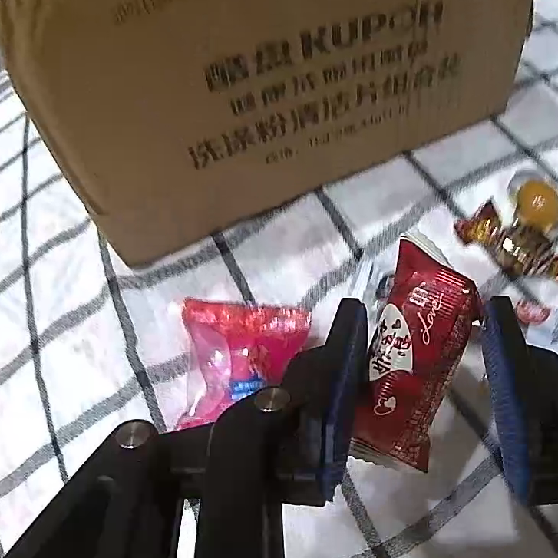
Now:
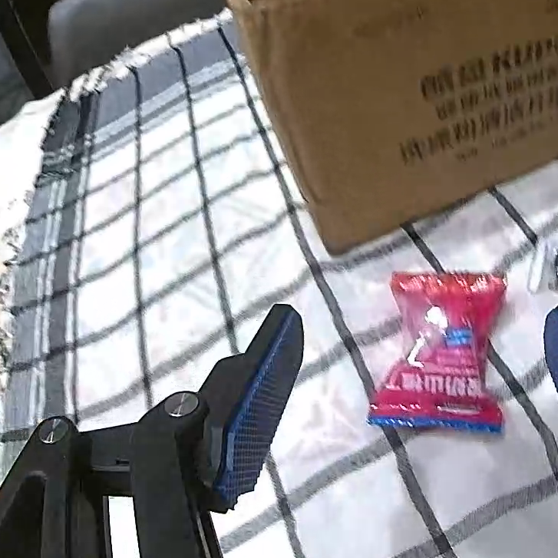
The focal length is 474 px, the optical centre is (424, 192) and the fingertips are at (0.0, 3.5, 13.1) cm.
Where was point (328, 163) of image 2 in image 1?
[101, 169]
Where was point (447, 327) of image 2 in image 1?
[232, 377]
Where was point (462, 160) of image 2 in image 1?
[272, 161]
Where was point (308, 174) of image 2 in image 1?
[83, 182]
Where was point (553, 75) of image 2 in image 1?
[389, 58]
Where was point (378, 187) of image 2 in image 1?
[172, 193]
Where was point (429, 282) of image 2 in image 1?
[222, 313]
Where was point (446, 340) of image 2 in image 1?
[232, 392]
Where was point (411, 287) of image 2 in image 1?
[204, 318]
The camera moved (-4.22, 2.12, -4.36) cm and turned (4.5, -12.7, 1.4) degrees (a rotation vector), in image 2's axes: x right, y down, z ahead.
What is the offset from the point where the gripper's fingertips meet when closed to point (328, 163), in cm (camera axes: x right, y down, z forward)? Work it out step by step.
Same point in image 1: (101, 169)
Lens distortion: too large to triangulate
Estimated depth ~ 21.8 cm
Right of the camera = (x - centre x) * depth / focal length = (328 - 424) * 21.8 / 474 = -4.4 cm
Down from the camera = (y - centre y) * depth / focal length = (163 - 192) * 21.8 / 474 = -1.3 cm
Offset = (right, down, depth) - fingertips = (-4.4, -1.3, 21.8) - (0.0, 3.5, 13.1) = (-4.4, -4.8, 8.7) cm
If I closed now, would that point be between the fingertips? no
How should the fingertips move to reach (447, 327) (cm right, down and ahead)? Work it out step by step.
Same point in image 1: (232, 377)
Lens distortion: too large to triangulate
Estimated depth ~ 19.9 cm
Right of the camera = (x - centre x) * depth / focal length = (447 - 424) * 19.9 / 474 = 1.0 cm
Down from the camera = (y - centre y) * depth / focal length = (327 - 192) * 19.9 / 474 = 5.7 cm
Offset = (right, down, depth) - fingertips = (1.0, 5.7, 19.9) - (0.0, 3.5, 13.1) = (1.0, 2.2, 6.8) cm
If I closed now, would that point be between the fingertips? no
